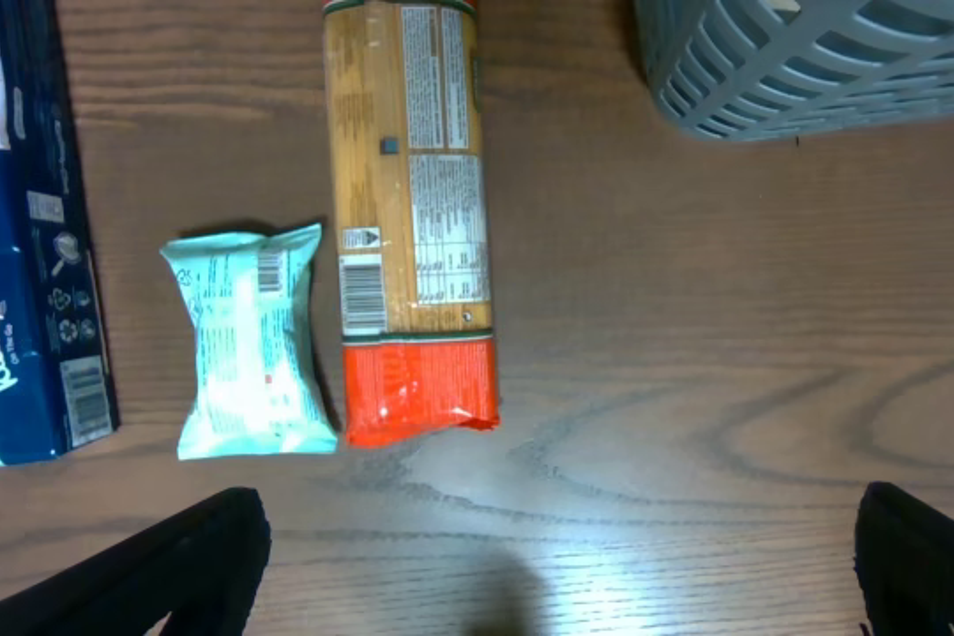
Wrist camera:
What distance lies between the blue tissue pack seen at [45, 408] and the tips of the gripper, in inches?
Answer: 12.2 inches
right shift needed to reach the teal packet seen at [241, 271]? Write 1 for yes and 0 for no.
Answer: 0
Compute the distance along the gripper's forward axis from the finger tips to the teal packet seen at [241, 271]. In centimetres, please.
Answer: 21.2 centimetres
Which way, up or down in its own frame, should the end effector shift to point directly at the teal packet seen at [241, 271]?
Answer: down
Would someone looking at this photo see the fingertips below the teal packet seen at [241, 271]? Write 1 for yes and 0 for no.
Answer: 1
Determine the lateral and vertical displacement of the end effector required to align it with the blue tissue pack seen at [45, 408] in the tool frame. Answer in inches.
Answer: 9.7 inches left, 3.7 inches down
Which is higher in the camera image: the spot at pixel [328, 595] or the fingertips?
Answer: the fingertips
